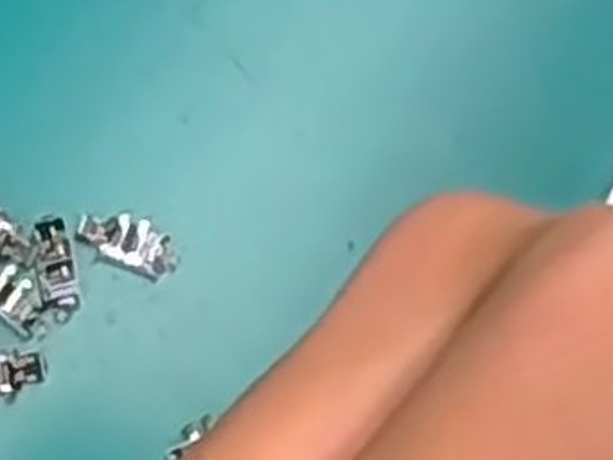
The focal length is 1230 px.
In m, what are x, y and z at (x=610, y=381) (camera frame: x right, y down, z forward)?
(0.024, 0.012, 0.104)

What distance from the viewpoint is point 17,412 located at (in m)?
0.303

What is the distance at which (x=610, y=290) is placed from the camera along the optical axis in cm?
10.8

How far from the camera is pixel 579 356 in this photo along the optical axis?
0.105 meters

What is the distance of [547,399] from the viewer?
104 millimetres

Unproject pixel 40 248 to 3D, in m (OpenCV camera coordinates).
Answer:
(-0.068, 0.005, 0.307)

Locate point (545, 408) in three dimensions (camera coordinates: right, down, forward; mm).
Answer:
(19, 15, 103)

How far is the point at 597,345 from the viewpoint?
106mm

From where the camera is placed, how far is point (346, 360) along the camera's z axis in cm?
12.5

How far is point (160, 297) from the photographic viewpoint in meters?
0.316

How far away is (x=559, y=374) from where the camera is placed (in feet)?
0.342

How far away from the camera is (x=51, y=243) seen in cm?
30.8
